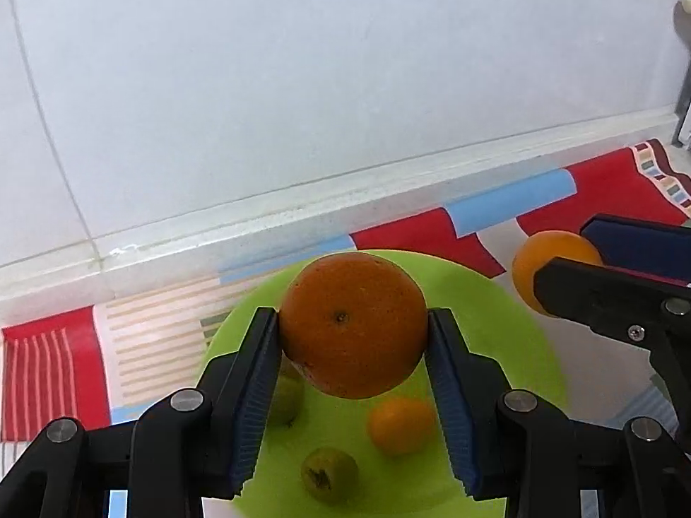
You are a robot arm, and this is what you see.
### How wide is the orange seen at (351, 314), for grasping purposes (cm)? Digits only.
4

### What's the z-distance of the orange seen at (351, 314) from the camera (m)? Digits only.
0.10

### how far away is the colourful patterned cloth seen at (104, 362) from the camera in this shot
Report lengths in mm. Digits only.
245

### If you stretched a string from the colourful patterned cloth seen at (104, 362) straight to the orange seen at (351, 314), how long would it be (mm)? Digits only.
236

